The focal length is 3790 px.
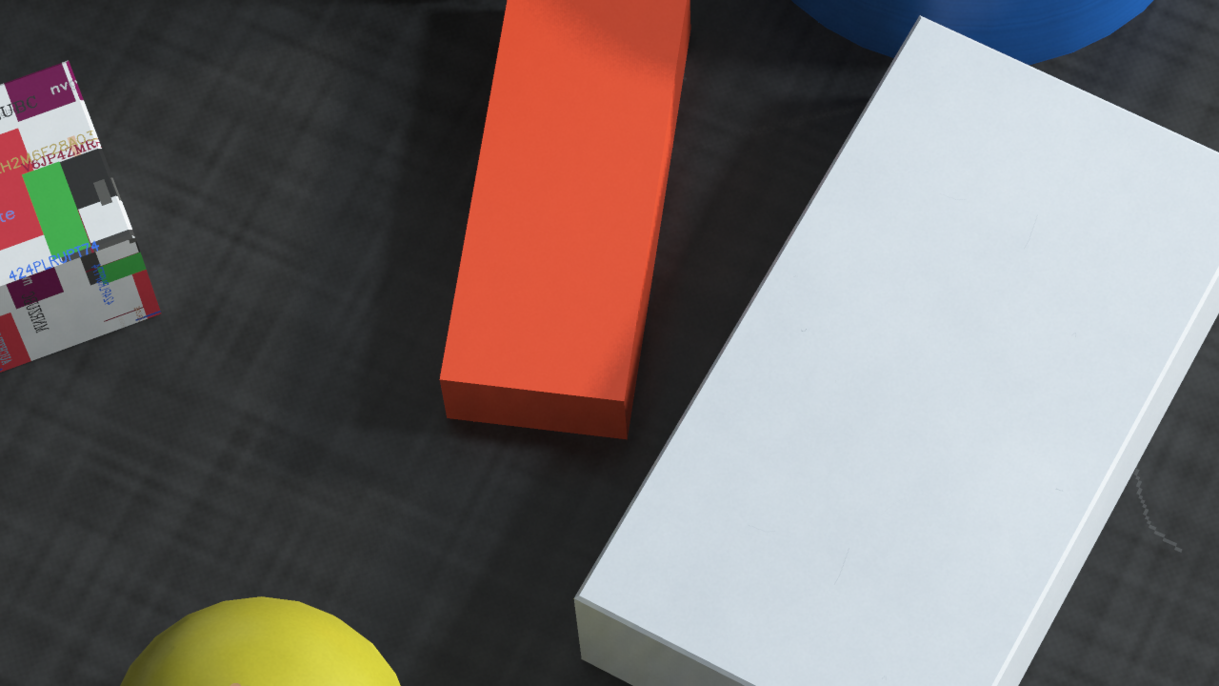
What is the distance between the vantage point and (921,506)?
0.767 metres

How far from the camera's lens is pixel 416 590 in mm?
804

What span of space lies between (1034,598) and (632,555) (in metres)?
0.081

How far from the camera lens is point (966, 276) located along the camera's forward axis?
31.05 inches

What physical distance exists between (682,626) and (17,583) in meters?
0.149

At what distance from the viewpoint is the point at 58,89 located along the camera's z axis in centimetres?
81.3

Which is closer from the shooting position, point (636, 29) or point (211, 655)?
point (211, 655)

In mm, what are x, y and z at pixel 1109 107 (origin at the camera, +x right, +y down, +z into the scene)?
(106, -50, 804)

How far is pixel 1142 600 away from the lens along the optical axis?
797mm

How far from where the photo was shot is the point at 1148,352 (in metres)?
0.780

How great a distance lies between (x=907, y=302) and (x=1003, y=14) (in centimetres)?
8.0

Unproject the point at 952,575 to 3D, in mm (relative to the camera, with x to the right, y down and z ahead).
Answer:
(69, 47, 761)

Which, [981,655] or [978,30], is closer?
[981,655]

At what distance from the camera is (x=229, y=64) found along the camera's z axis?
2.818 feet

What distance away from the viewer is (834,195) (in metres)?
0.798

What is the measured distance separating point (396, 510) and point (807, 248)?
0.105 metres

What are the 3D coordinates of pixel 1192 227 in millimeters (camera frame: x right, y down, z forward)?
(122, -24, 791)

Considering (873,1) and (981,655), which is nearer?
(981,655)

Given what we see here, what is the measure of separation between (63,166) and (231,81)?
64 mm

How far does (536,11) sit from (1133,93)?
0.443 feet

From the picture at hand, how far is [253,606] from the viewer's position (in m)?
0.752
